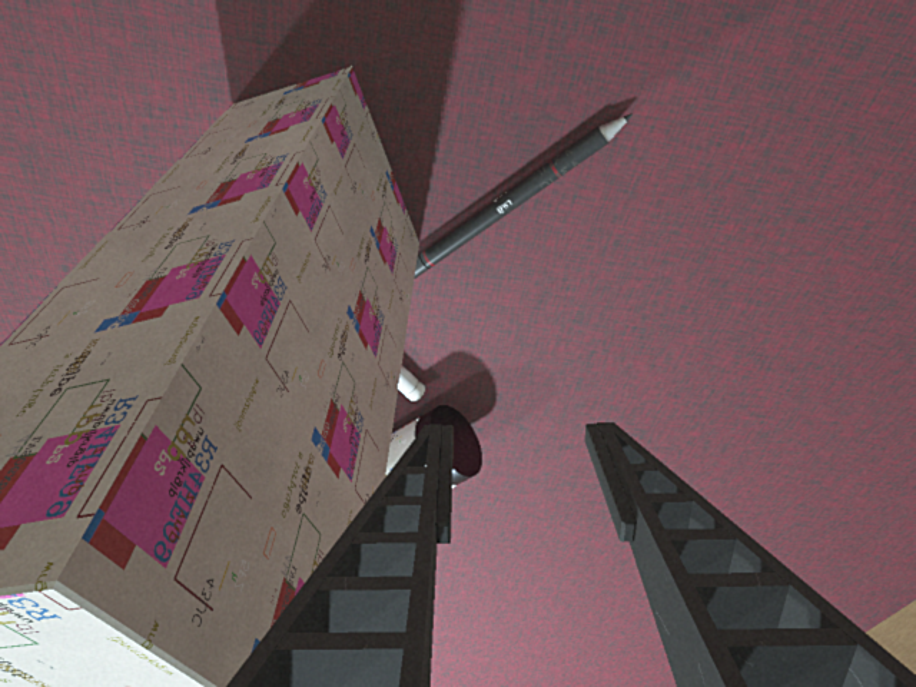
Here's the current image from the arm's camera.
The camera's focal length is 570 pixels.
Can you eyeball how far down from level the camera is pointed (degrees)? 49
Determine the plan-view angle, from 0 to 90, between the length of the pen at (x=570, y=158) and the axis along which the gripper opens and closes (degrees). 38
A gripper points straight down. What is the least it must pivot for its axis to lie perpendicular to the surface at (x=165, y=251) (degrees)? 90
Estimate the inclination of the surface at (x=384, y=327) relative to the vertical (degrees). 0
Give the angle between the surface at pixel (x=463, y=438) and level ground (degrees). 90
